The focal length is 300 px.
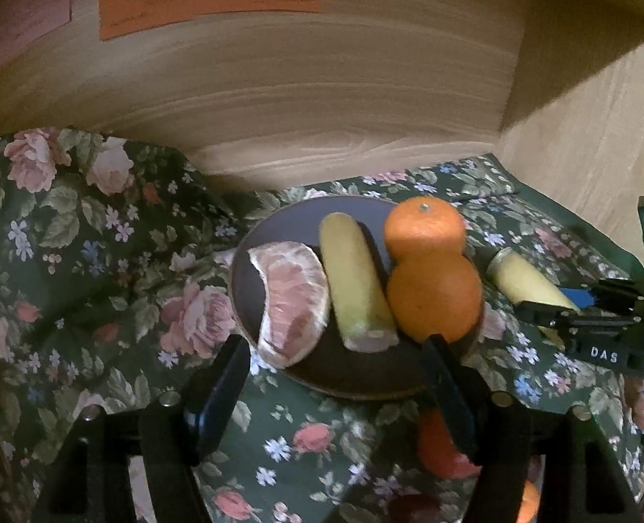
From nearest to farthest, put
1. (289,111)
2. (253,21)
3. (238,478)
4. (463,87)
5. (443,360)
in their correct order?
(443,360)
(238,478)
(253,21)
(289,111)
(463,87)

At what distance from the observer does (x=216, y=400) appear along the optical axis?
2.96 inches

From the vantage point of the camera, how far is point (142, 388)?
6.27 inches

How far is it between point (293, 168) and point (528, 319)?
282 mm

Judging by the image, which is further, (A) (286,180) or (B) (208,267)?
(A) (286,180)

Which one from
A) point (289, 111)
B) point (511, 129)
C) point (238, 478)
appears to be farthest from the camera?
point (511, 129)

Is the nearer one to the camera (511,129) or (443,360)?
(443,360)

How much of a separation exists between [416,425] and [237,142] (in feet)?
0.96

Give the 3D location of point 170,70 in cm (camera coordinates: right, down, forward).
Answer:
(-14.0, -17.2, 20.2)

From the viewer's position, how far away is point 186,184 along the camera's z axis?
24.9 centimetres

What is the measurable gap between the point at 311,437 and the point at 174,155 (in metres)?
0.23

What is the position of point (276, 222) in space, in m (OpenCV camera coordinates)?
(-0.040, -0.034, 0.256)

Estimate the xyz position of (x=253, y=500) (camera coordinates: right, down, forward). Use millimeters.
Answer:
(-39, 128, 118)

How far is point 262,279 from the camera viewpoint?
0.20 meters

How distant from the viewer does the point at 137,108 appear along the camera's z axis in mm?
213

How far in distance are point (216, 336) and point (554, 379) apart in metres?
0.26

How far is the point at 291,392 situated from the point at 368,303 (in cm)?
7.3

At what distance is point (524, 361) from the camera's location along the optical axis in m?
0.18

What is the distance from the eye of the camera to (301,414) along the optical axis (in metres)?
0.16

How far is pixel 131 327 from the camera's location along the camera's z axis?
0.594ft

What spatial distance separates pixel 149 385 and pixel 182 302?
0.07m

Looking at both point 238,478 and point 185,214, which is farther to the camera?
point 185,214

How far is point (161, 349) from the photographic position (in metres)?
0.18
